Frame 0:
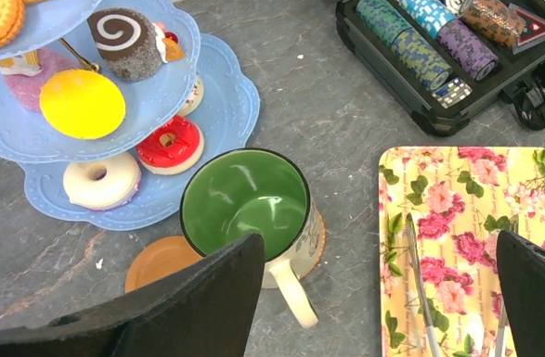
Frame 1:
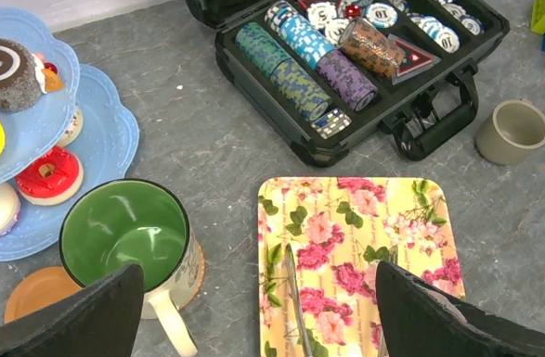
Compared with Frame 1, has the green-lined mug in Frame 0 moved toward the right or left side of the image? Right
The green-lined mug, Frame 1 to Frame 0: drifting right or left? Right
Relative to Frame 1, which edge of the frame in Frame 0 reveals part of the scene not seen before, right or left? Left
